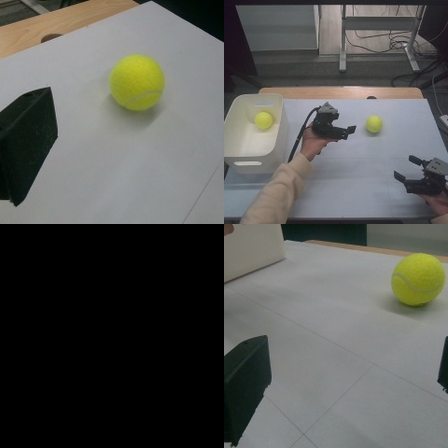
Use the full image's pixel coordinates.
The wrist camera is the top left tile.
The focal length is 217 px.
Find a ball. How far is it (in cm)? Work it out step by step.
Location: (136, 82)
Edges: (137, 54), (137, 111)
Apparent span = 111 - 54 = 57 px
Actual span ≈ 6.5 cm
Distance = focal length * actual span / apparent span = 217 * 6.5 / 57 = 24.7 cm
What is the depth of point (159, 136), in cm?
26.2
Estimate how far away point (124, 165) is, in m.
0.229
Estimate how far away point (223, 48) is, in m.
0.425
